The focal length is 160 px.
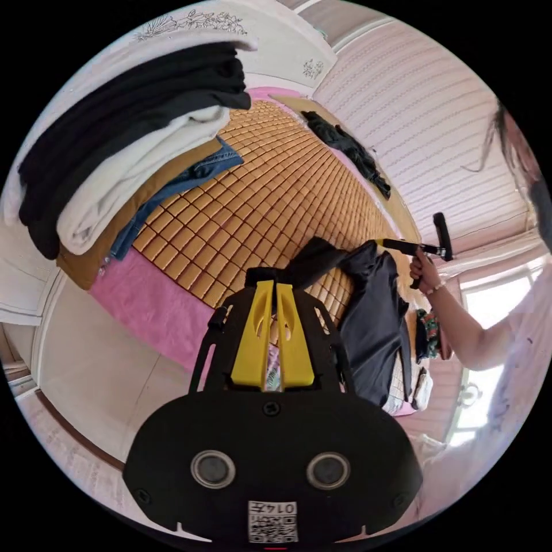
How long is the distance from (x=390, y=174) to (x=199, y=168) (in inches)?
87.43

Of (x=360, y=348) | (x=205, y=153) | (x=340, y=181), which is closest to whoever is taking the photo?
(x=205, y=153)

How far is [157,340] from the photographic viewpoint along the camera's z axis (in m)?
0.22

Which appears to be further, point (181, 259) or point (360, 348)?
point (360, 348)

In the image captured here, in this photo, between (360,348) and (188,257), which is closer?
(188,257)

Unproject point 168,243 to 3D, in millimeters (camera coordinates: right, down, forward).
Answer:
(-198, -69, 251)

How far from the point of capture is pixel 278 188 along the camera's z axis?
0.42m

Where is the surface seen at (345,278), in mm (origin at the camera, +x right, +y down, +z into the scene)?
(217, -9, 490)

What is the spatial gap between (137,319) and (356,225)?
0.76 m

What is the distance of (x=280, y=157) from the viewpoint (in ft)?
1.49

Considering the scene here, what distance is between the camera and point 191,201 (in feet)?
0.93

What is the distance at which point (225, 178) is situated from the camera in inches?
13.09

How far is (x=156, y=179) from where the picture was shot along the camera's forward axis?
17.3cm

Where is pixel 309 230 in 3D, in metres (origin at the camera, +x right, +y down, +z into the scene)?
(0.089, -0.144, 0.444)

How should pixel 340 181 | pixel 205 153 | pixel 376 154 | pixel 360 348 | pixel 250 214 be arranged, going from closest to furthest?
pixel 205 153
pixel 250 214
pixel 360 348
pixel 340 181
pixel 376 154

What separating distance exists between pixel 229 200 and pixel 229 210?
0.087ft

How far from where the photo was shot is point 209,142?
21.4 cm

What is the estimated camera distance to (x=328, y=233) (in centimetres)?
48.8

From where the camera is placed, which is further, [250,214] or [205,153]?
[250,214]

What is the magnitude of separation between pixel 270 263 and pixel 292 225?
0.436ft

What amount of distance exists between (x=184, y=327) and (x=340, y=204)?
653 mm

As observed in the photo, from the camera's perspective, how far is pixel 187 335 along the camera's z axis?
0.808 ft

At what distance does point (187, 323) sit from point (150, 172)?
0.24 meters
